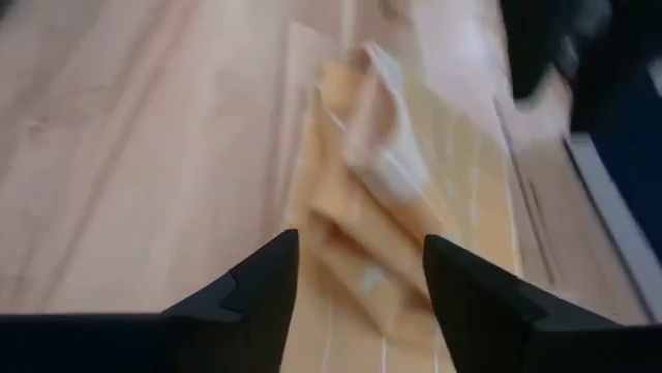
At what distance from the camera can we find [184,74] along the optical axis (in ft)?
0.627

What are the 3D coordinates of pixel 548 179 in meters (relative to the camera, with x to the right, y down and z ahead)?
(0.215, -0.008, 0.326)

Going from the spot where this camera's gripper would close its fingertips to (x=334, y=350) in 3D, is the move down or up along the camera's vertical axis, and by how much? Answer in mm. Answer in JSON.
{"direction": "down", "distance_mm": 60}

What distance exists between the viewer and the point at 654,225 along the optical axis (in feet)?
0.965

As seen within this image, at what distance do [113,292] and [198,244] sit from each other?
0.037 metres

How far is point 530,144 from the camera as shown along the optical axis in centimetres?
34.0

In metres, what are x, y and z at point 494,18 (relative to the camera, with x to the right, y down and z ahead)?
(0.224, -0.230, 0.449)

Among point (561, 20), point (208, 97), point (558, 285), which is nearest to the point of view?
point (561, 20)

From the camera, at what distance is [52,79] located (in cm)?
15.7

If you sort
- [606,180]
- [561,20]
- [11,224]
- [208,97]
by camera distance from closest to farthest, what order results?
[11,224] < [561,20] < [208,97] < [606,180]

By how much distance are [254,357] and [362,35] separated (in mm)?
282

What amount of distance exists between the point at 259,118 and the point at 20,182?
114 millimetres

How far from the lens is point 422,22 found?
1.147 feet

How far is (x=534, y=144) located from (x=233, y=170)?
31.4cm

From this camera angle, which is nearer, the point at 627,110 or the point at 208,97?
the point at 208,97

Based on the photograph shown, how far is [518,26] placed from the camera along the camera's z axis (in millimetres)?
168

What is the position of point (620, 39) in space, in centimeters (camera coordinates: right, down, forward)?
(15.8, -8.0, 18.0)

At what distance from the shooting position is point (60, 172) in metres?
0.142

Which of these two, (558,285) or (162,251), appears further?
(558,285)

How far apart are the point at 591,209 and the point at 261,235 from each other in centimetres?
34.8

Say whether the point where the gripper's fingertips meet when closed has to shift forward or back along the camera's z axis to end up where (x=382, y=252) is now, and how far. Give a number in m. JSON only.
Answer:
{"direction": "forward", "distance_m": 0.039}

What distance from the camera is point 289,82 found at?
225mm

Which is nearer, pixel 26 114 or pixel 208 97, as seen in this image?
pixel 26 114

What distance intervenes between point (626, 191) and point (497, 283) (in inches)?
13.61

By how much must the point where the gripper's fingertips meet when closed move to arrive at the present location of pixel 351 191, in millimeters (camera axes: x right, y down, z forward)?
(-1, -17, 42)

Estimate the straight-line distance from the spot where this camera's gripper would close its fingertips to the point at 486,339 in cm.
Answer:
4.7

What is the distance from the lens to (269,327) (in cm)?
7.1
